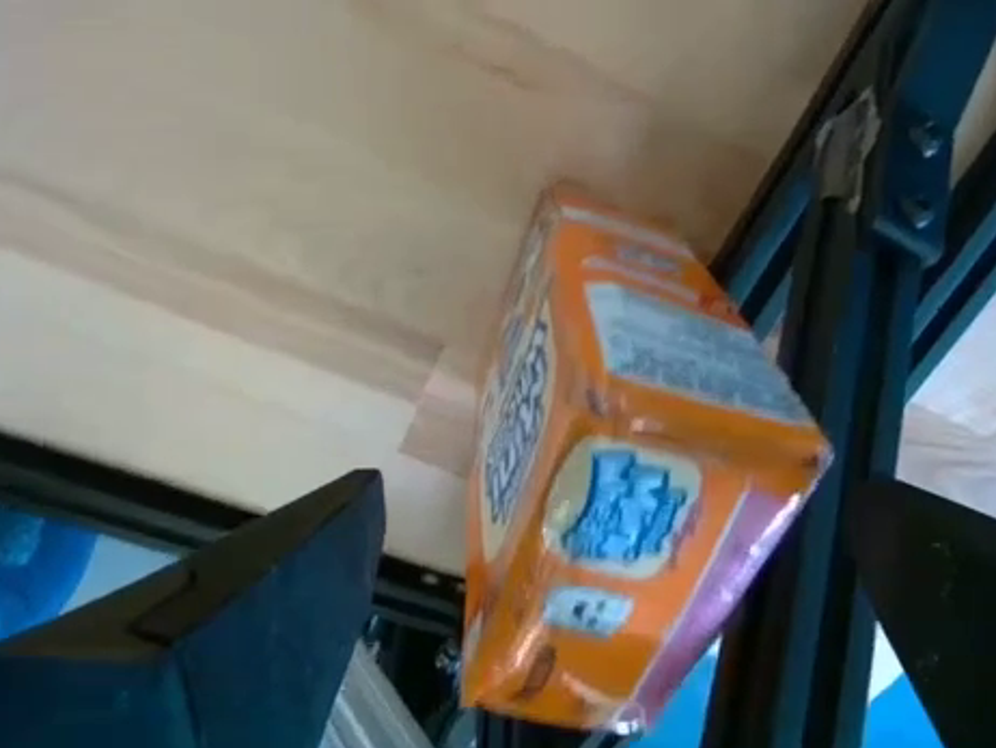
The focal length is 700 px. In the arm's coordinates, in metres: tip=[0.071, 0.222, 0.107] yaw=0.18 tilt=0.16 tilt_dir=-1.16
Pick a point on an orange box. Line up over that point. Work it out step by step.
Orange box: at (624, 432)
Going straight down, the gripper lands at: (625, 502)
Offset right in the image ≈ 0.000 m
Offset up in the image ≈ 0.015 m
Image right, in the arm's axes = (cos(yaw), sin(yaw)) = (cos(0.18), sin(0.18)) = (0.984, 0.179)
Image up, in the arm's axes = (-sin(yaw), cos(yaw)) = (-0.179, 0.984)
Move = offset right · image right + offset up · image up = 0.000 · (0.984, 0.179) + 0.015 · (-0.179, 0.984) = (-0.003, 0.015) m
Goal = tip + move = (0.071, 0.222) + (-0.003, 0.015) = (0.068, 0.237) m
Length of the move = √((-0.003)² + 0.015²) = 0.015 m
Lined up before moving (within 0.02 m)? 0.015 < 0.02, so yes
